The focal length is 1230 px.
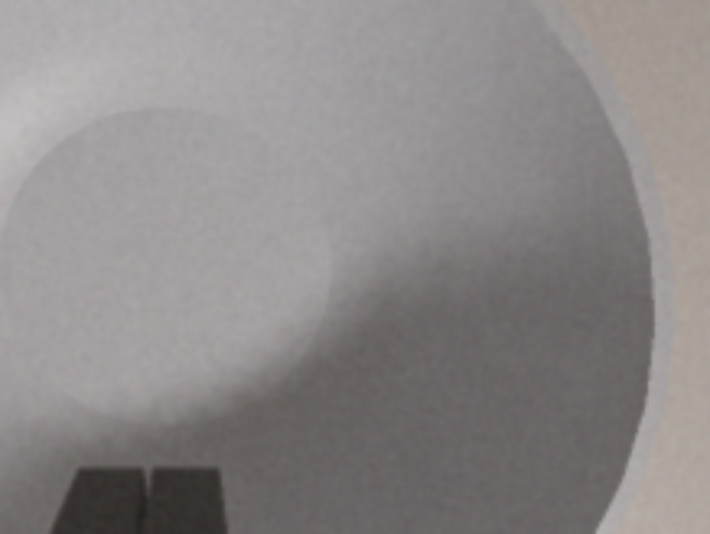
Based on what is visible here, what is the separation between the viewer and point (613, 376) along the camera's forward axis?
20.2cm

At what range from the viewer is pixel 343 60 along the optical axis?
215mm

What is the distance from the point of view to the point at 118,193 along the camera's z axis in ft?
0.742

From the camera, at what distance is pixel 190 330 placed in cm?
23.5

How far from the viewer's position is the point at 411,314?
0.766 ft

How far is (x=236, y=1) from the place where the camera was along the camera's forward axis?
0.685ft

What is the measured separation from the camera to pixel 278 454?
24.2 cm

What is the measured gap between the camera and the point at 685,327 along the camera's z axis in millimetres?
251
